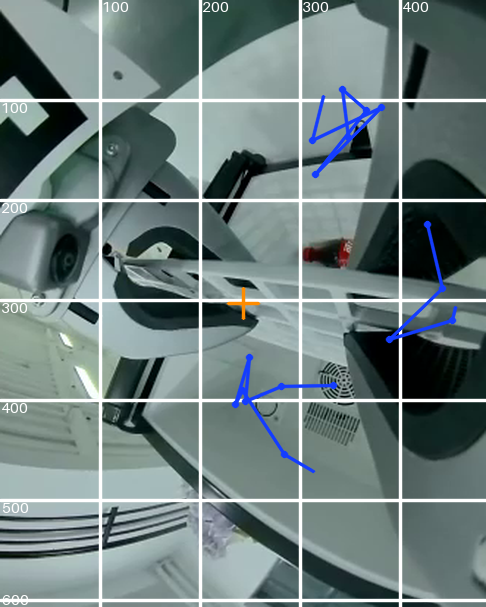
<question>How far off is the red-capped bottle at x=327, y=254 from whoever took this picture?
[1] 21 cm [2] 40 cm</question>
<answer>[2] 40 cm</answer>
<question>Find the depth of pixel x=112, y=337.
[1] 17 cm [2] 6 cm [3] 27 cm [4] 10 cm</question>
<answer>[4] 10 cm</answer>
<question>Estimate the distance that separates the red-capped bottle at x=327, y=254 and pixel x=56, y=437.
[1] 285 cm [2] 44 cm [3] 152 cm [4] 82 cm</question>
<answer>[1] 285 cm</answer>
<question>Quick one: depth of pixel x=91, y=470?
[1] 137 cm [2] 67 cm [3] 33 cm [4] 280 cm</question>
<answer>[1] 137 cm</answer>
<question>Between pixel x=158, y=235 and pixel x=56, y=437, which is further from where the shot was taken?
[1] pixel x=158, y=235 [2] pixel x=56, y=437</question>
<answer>[2] pixel x=56, y=437</answer>
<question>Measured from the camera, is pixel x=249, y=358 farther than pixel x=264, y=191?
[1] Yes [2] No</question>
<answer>[1] Yes</answer>
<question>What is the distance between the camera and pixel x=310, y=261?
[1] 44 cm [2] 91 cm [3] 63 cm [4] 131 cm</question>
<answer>[1] 44 cm</answer>
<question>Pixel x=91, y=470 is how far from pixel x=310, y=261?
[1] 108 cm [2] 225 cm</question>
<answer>[2] 225 cm</answer>
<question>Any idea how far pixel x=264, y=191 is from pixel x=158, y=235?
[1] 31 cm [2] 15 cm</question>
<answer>[1] 31 cm</answer>
